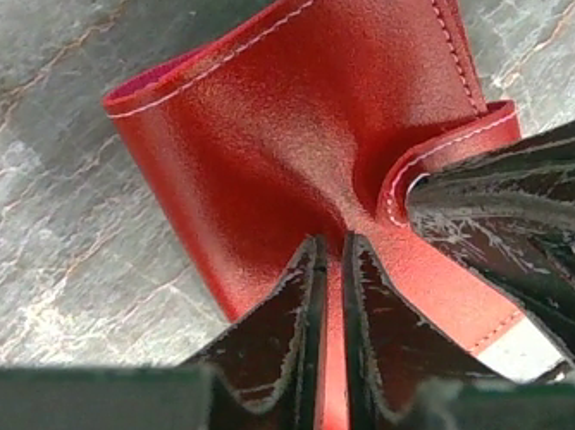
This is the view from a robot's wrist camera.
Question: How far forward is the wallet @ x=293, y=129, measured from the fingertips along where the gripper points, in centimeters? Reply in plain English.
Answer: The fingertips would draw even with the wallet @ x=293, y=129 after a forward move of 1.4 centimeters.

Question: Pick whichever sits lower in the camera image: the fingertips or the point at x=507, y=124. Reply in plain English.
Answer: In the camera image, the fingertips appear lower than the point at x=507, y=124.

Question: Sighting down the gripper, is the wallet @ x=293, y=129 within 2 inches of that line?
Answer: yes

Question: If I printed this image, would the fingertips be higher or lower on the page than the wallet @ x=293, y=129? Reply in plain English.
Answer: The fingertips are lower in the image.

